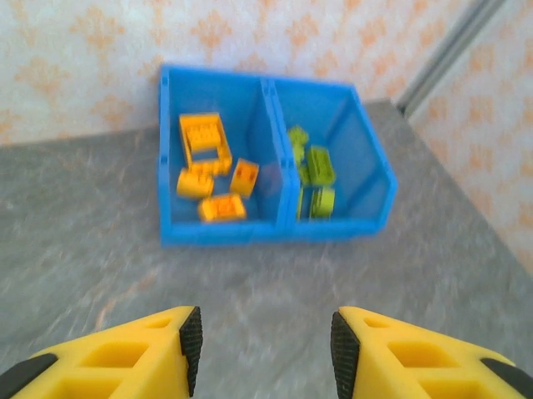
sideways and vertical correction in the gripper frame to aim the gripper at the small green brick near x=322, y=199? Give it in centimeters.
Right by 8.0cm, then down by 13.4cm.
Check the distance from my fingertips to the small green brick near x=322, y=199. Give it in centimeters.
39.2cm.
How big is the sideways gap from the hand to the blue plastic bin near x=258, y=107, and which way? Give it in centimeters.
Left by 1.4cm.
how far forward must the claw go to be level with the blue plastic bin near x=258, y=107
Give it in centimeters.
43.8cm.
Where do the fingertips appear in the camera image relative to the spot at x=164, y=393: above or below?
Above.
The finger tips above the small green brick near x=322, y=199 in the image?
No.
